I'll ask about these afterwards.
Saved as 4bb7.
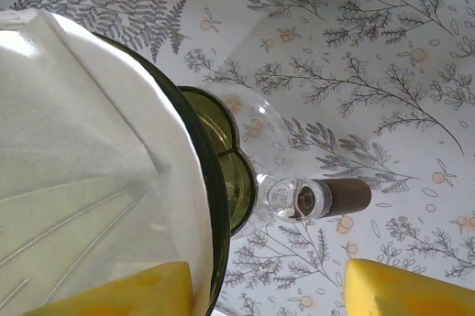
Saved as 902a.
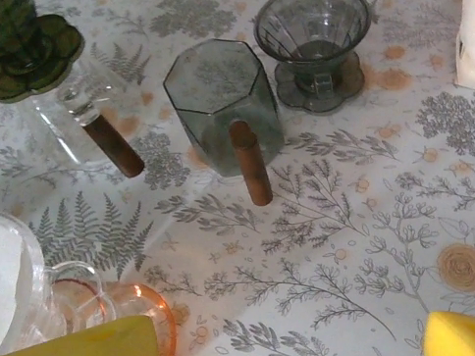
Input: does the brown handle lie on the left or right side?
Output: left
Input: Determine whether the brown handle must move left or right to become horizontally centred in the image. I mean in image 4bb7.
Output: left
